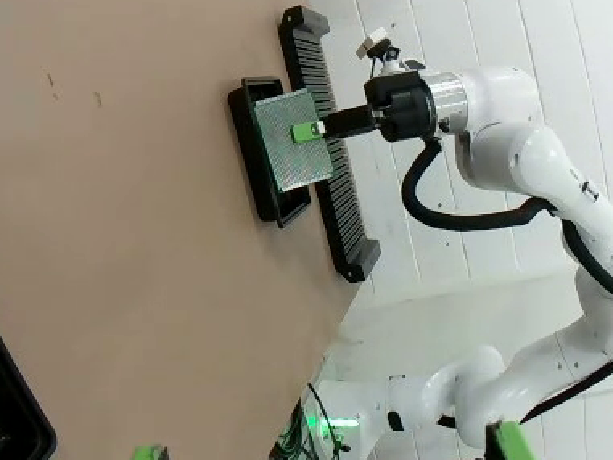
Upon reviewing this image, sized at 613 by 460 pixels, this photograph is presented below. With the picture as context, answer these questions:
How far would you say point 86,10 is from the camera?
17.52 inches

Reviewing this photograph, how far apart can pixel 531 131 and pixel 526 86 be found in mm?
115

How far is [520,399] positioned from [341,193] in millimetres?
496

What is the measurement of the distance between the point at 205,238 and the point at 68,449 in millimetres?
280

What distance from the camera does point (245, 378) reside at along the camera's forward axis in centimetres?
60.4

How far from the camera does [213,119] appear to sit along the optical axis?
645mm

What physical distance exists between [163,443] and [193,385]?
7.4cm

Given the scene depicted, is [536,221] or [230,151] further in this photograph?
[536,221]

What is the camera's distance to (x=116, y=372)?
411mm

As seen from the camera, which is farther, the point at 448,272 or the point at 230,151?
the point at 448,272

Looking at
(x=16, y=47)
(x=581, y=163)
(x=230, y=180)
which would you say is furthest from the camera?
(x=581, y=163)

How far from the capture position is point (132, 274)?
0.457 metres

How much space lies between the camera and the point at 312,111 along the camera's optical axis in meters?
0.742

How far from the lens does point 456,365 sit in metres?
1.154

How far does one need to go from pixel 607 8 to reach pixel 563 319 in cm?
116.3

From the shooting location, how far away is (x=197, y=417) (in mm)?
501

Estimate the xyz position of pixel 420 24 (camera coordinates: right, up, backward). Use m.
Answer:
(0.415, 0.769, -2.055)

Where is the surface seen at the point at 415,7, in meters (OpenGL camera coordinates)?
(0.397, 0.838, -2.047)

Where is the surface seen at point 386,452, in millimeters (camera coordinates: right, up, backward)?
(340, -958, -2366)

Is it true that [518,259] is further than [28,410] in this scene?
Yes

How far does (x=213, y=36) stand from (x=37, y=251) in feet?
1.345

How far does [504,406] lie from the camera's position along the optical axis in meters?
0.992

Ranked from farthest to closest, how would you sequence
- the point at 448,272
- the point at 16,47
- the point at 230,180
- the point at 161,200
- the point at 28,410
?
the point at 448,272
the point at 230,180
the point at 161,200
the point at 16,47
the point at 28,410
